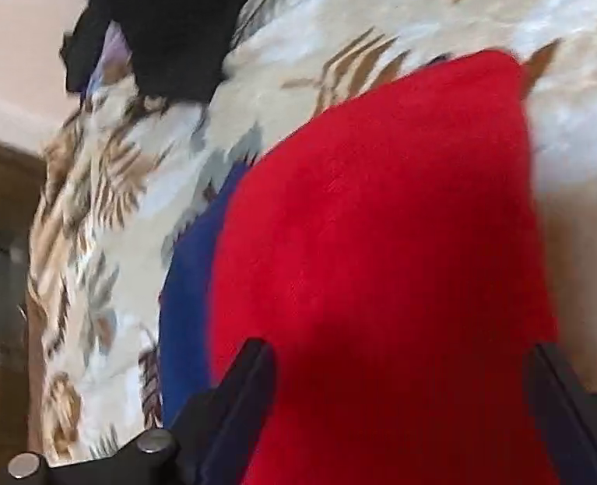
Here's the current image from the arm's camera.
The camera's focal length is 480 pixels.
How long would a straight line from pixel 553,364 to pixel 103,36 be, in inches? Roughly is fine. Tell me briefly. A straight line from pixel 553,364 to pixel 103,36 would be 33 inches long.
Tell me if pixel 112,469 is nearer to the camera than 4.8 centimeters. no
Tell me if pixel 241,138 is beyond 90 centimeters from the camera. no
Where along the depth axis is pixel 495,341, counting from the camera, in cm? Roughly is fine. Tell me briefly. The z-distance from the camera to pixel 495,341 is 15 centimeters.
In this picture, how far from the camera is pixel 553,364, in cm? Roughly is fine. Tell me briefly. The z-distance from the camera to pixel 553,364 is 9 centimeters.
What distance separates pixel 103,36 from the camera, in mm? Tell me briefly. In camera coordinates, pixel 103,36 has a depth of 726 millimeters.
